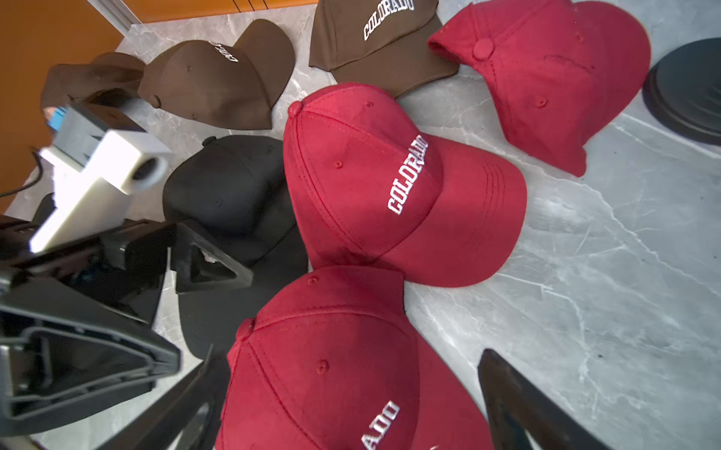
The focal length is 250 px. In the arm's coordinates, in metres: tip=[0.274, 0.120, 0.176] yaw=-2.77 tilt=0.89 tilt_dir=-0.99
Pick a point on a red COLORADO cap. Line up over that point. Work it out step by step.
Red COLORADO cap: at (409, 202)
Going straight down, the gripper lands at: (388, 350)
Gap right in the picture ~ 0.024 m
Gap up in the picture ~ 0.113 m
Picture right, in the arm's axes = (cos(yaw), sin(yaw)) = (cos(-2.77), sin(-2.77)) = (-0.932, -0.363)
Picture up, in the arm's axes = (-sin(yaw), cos(yaw)) = (0.363, -0.932)
Move = gap right * picture right + gap up * picture up = 0.024 * (-0.932, -0.363) + 0.113 * (0.363, -0.932) = (0.019, -0.114) m
Target = tip + move = (0.274, 0.120) + (0.019, -0.114) = (0.293, 0.006) m
Length of the move = sqrt(0.019**2 + (-0.114)**2) = 0.116 m
Already lined up (within 0.02 m)? 0.116 >= 0.02, so no
